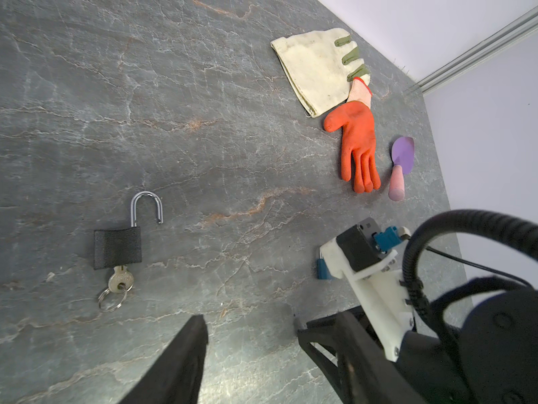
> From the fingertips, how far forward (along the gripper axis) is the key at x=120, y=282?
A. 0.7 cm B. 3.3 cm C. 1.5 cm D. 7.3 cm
D. 7.3 cm
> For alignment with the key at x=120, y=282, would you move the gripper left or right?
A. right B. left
B. left
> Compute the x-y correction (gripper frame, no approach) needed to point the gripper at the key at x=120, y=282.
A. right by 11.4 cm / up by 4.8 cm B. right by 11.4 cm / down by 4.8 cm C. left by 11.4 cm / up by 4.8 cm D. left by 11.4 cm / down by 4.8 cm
D. left by 11.4 cm / down by 4.8 cm
